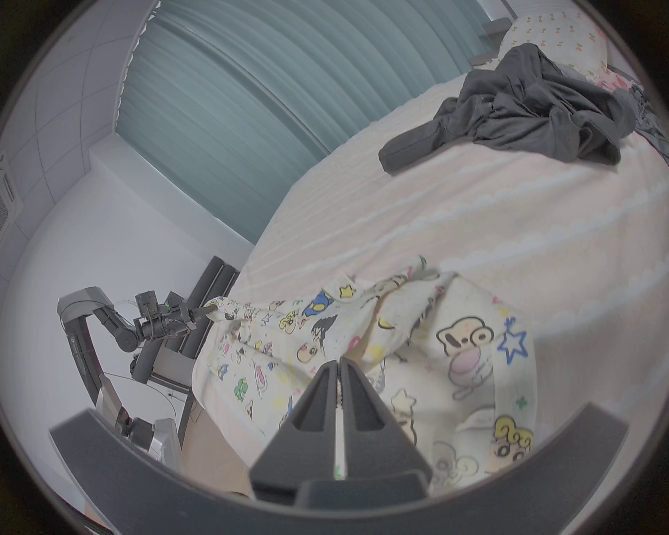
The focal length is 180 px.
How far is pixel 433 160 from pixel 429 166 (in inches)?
0.85

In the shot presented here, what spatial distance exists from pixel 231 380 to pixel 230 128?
186.6 cm

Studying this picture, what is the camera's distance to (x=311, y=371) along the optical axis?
20.7 cm

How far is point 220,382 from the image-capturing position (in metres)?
0.347

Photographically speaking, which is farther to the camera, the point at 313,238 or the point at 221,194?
the point at 221,194

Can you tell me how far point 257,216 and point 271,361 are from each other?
7.060 feet

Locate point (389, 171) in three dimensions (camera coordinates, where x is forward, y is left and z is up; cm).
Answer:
(36.1, -12.3, 21.3)

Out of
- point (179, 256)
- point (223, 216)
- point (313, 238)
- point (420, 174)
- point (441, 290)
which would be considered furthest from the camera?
point (223, 216)

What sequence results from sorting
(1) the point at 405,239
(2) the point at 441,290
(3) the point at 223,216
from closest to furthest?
(2) the point at 441,290 < (1) the point at 405,239 < (3) the point at 223,216

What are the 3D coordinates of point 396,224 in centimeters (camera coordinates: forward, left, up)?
(25.8, -9.4, 6.5)

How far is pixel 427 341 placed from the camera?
5.16 inches

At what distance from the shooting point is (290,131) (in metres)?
1.236

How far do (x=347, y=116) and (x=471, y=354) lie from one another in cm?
153.3

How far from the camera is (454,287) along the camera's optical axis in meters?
0.131

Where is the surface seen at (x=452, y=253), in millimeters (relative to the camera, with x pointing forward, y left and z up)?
(169, -125, 15)

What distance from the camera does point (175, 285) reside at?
5.341ft

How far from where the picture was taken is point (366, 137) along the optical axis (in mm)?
739

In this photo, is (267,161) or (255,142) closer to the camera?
(255,142)

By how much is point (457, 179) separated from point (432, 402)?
0.278 meters

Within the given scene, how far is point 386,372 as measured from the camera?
0.149 metres

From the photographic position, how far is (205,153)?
54.37 inches

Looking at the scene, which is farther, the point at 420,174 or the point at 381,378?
the point at 420,174

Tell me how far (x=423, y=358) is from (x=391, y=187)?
0.307m
